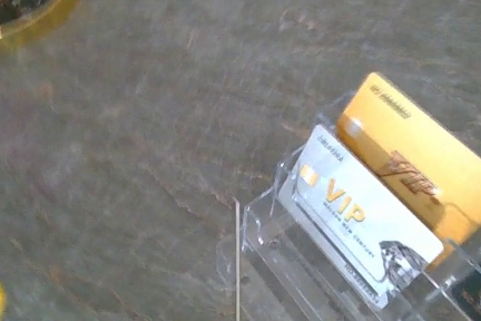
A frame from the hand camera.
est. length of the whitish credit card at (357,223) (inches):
3
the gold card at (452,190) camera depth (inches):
7
